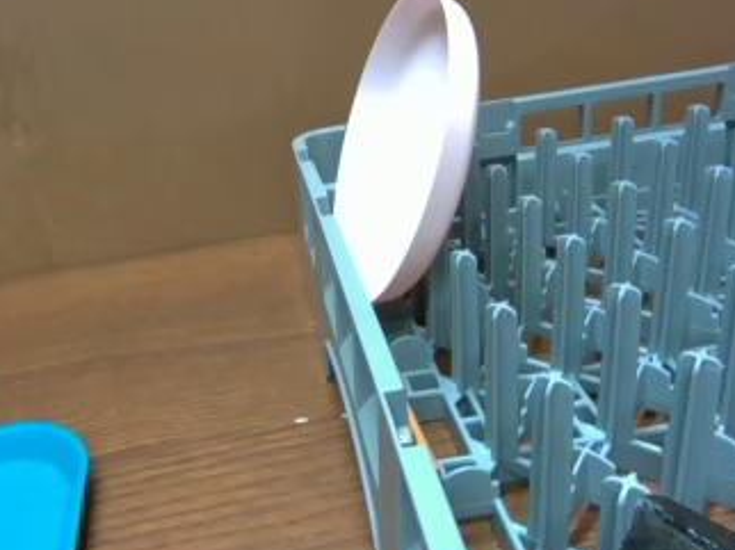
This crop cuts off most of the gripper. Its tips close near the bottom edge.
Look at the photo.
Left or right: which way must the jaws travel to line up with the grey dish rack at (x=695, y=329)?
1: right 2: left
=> 1
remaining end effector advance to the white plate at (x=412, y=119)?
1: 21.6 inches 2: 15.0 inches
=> 2
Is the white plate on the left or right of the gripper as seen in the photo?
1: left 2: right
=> 2
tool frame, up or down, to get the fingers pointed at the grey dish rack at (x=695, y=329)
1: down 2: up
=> 1
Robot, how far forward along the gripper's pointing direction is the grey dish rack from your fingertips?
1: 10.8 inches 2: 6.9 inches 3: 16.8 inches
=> 1
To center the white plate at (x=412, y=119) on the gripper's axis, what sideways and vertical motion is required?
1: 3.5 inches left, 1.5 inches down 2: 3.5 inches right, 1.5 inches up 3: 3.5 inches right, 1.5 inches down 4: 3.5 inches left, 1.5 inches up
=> 3
